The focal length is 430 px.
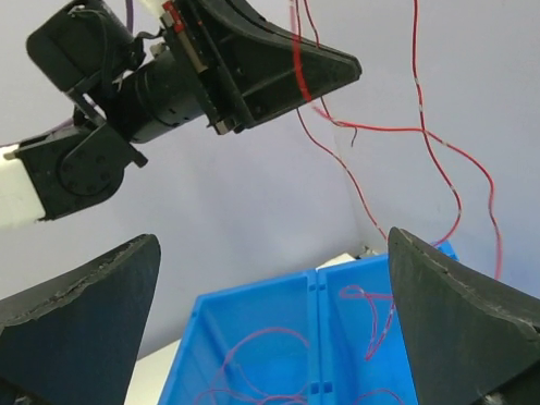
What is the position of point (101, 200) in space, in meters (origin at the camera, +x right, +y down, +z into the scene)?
(-0.130, -0.002, 0.339)

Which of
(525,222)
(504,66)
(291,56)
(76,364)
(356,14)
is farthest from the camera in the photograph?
(356,14)

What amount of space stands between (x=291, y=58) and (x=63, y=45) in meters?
0.159

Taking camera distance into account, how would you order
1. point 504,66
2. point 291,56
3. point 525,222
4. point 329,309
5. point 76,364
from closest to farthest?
point 76,364
point 291,56
point 504,66
point 525,222
point 329,309

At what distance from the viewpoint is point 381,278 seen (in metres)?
0.484

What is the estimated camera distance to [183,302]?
665 mm

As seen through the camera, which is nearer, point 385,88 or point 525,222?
point 525,222

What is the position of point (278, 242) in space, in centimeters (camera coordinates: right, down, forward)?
(1.4, 6.3, 69.5)

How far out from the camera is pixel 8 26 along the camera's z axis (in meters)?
0.492

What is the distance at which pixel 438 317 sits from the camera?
100mm

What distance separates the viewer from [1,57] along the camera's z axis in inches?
19.60

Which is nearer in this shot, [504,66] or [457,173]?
[504,66]

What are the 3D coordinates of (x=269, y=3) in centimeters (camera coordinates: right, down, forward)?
(-0.1, -27.6, 58.5)

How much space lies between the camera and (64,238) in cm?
58.0

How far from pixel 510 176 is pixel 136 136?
1.082 ft

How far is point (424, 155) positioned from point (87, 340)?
0.453 metres

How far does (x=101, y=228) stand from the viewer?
59.2 cm

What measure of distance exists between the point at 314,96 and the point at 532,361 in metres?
0.251

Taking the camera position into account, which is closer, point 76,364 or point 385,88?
point 76,364

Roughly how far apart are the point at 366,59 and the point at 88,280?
0.473 meters

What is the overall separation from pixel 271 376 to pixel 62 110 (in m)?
0.413

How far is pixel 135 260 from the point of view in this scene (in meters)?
0.128

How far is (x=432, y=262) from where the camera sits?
108 mm
